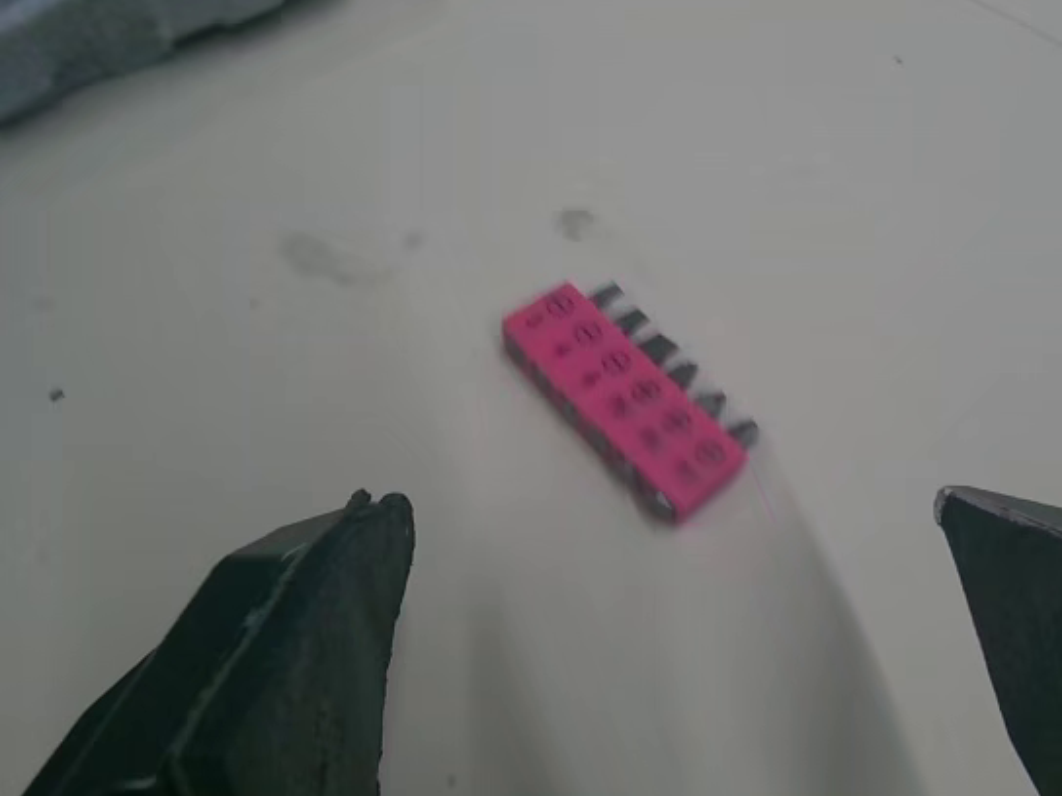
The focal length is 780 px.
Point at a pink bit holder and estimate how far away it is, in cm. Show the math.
Pixel: (625, 402)
Edges: (524, 307), (717, 492)
Size in pixels = √((717 - 524)² + (492 - 307)²) = 267 px
Actual size ≈ 5.1 cm
Distance from the camera = focal length × actual size / size in pixels = 780 × 5.1 / 267 = 14.9 cm
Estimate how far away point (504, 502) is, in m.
0.14
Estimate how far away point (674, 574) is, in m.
0.13
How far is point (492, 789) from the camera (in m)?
0.11
